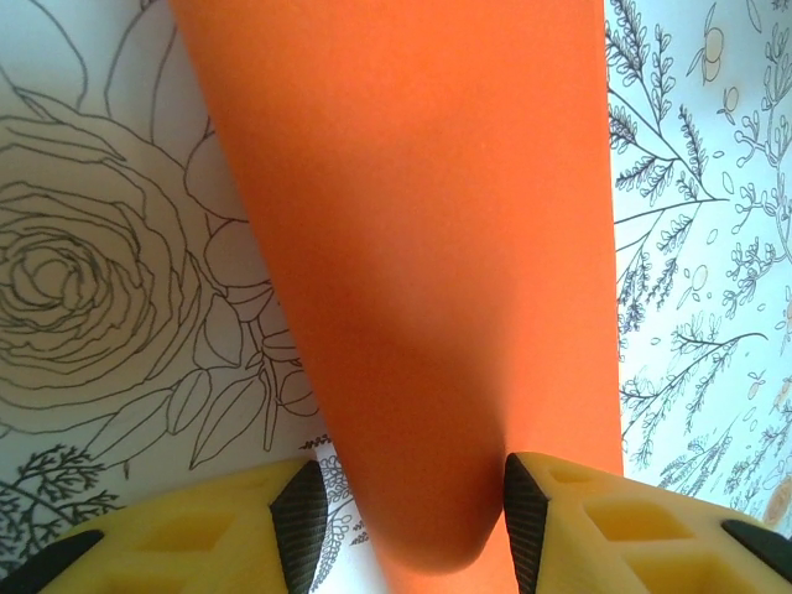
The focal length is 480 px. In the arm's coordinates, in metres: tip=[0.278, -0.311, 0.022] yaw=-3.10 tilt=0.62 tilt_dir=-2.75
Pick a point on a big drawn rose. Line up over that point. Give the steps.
Big drawn rose: pixel (108, 293)
Spot straight below the gripper: (409, 474)
Error right in the image: about -0.045 m
Error up in the image: about 0.042 m
Image right, in the arm's axes = (cos(yaw), sin(yaw)) = (cos(-3.10), sin(-3.10)) = (-0.999, -0.042)
Image up, in the arm's axes = (-sin(yaw), cos(yaw)) = (0.042, -0.999)
Move = error right * image right + error up * image up = -0.045 * (-0.999, -0.042) + 0.042 * (0.042, -0.999) = (0.047, -0.040) m
Goal = tip + move = (0.278, -0.311) + (0.047, -0.040) = (0.325, -0.351) m
Length of the move = sqrt(0.047^2 + (-0.040)^2) = 0.062 m
Lined up already (within 0.02 m)? 0.062 >= 0.02, so no
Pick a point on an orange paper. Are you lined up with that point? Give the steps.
Orange paper: pixel (416, 142)
Spot straight below the gripper: (409, 474)
Error right in the image: about 0.001 m
Error up in the image: about 0.062 m
Image right, in the arm's axes = (cos(yaw), sin(yaw)) = (cos(-3.10), sin(-3.10)) = (-0.999, -0.042)
Image up, in the arm's axes = (-sin(yaw), cos(yaw)) = (0.042, -0.999)
Move = error right * image right + error up * image up = 0.001 * (-0.999, -0.042) + 0.062 * (0.042, -0.999) = (0.002, -0.062) m
Goal = tip + move = (0.278, -0.311) + (0.002, -0.062) = (0.280, -0.373) m
Length of the move = sqrt(0.002^2 + (-0.062)^2) = 0.062 m
Lined up (within 0.02 m)? 0.062 >= 0.02, so no
